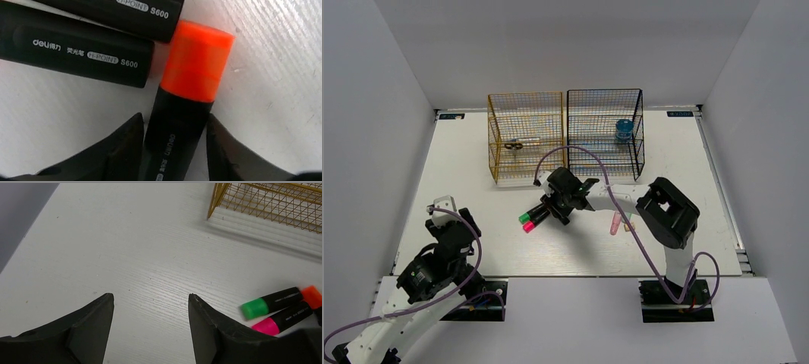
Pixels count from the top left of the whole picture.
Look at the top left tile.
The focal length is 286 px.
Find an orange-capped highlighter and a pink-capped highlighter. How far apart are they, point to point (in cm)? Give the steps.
Orange-capped highlighter: at (197, 59), depth ≈ 12.2 cm
Pink-capped highlighter: at (62, 44), depth ≈ 12.7 cm
Difference in the image plane ≈ 6.1 cm
Depth difference = 12.7 − 12.2 = 0.5 cm
Total distance = √(difference in the image plane² + depth difference²) = √(6.1² + 0.5²) = 6.1 cm
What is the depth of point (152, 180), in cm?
14.2
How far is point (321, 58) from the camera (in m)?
0.137
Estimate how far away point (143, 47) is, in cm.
13.0
